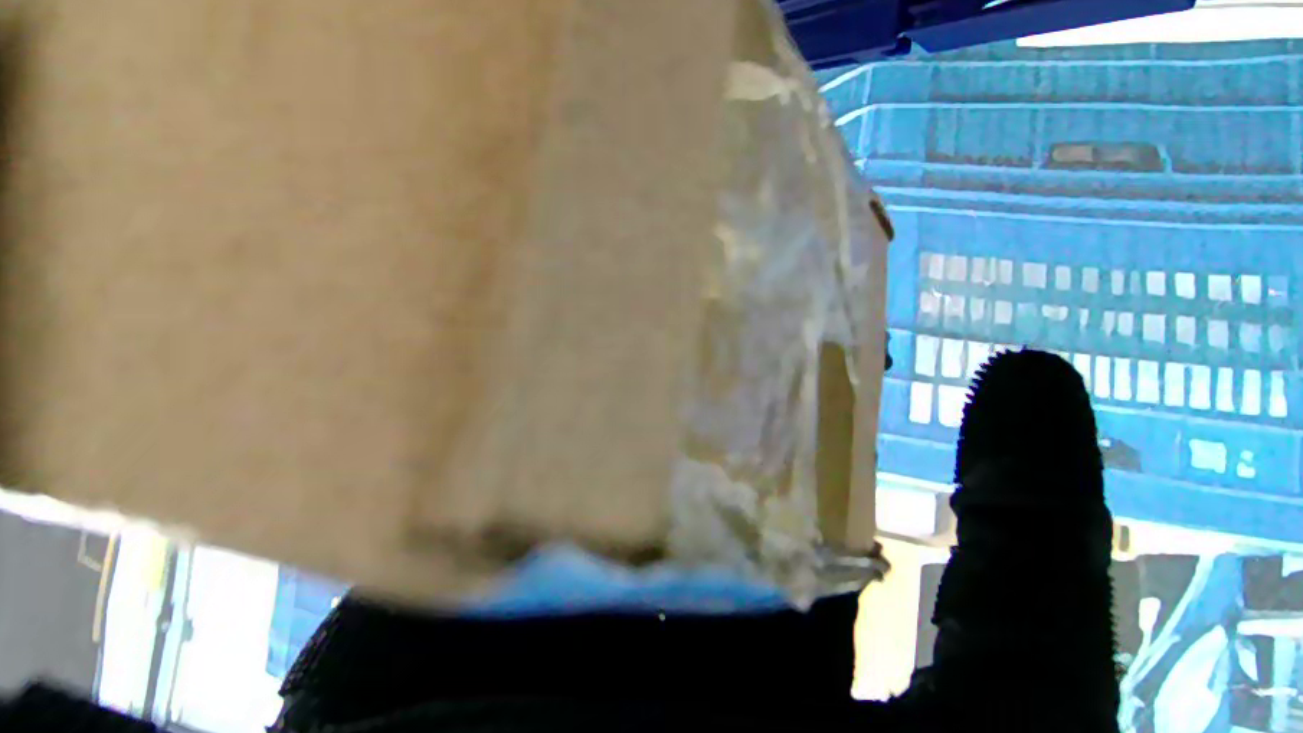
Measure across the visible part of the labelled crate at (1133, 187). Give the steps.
Real span ≈ 17.0 cm
Edge pixels: (1106, 50), (1125, 517)
Span in the image = √((1125 - 1106)² + (517 - 50)²) = 467 px
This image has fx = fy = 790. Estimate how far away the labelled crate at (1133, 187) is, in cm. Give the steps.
Distance = focal length × real span / span in the image = 790 × 17.0 / 467 = 28.8 cm
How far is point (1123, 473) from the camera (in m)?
0.259
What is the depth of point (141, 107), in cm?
6.1
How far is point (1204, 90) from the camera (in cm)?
28.1
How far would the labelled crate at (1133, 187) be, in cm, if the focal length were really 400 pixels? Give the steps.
Distance = focal length × real span / span in the image = 400 × 17.0 / 467 = 14.6 cm
